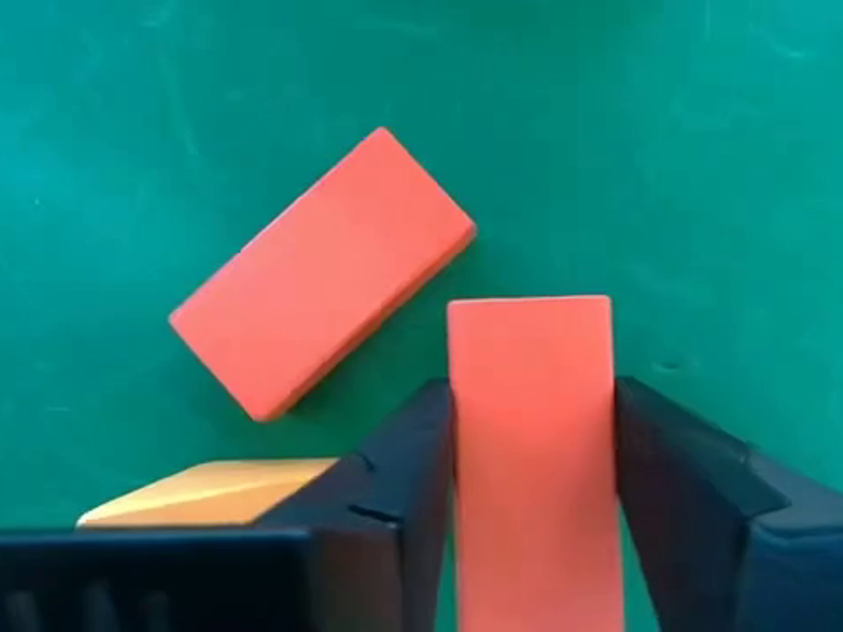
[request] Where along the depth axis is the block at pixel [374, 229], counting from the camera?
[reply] Its depth is about 112 mm.
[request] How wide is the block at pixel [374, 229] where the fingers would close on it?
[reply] roughly 29 mm
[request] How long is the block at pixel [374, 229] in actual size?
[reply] It's 57 mm long.
